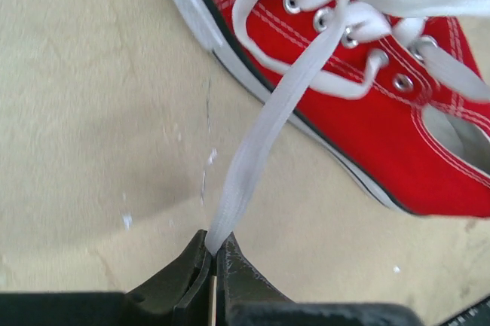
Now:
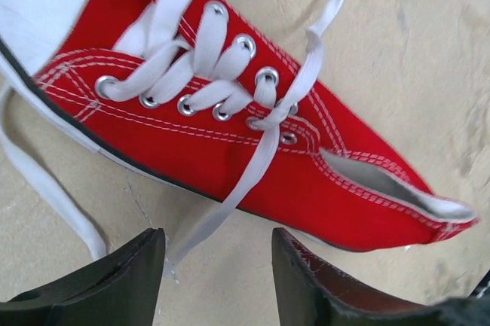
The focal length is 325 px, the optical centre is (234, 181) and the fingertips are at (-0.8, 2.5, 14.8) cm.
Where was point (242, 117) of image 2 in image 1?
[367, 47]
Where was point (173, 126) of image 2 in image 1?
[300, 40]
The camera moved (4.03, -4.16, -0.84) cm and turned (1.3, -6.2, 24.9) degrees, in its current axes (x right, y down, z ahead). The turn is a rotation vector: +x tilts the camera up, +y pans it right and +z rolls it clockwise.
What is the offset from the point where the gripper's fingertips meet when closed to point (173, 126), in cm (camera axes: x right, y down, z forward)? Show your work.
Same point in image 1: (300, 40)
Lens distortion: small
Corrected for the turn = (300, 40) rotated by (-1.3, 6.2, -24.9) degrees = (270, 24)
Disparity in y = 24 - 126 = -102 px
Pixels from centre = 24 - 181 = -157 px
Depth = (focal length × move down - pixels from centre × move ahead) / disparity = (325 × (-4.16) - (-157) × (-0.84)) / (-102) = (-1352 - 131.88) / (-102) = -1483.88 / (-102) = 14.5 cm
Right of the camera = (x - centre x) × depth / focal length = (173 - 234) × 14.5 / 325 = -2.7 cm
Down from the camera = (y - centre y) × depth / focal length = (126 - 181) × 14.5 / 325 = -2.5 cm
From the fingertips = (right, down, depth) - fingertips = (-2.7, -2.5, 14.5) - (-0.8, 2.5, 14.8) = (-1.9, -5.0, -0.3) cm
Would closing now pinch that exact spot? no
